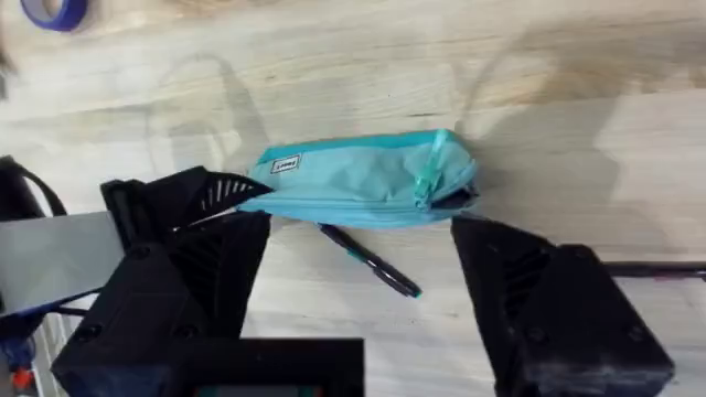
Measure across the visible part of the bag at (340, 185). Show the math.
True span ≈ 18.3 cm
Endpoints: (268, 193), (474, 172)
Span in pixels = √((474 - 268)² + (193 - 172)²) = 207 px
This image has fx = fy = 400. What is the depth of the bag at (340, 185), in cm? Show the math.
Depth = focal length × true span / span in pixels = 400 × 18.3 / 207 = 35.4 cm
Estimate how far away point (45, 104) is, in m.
0.591
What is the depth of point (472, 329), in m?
0.420
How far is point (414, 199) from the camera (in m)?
0.322
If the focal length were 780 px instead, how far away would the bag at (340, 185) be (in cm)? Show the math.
Depth = focal length × true span / span in pixels = 780 × 18.3 / 207 = 69.0 cm
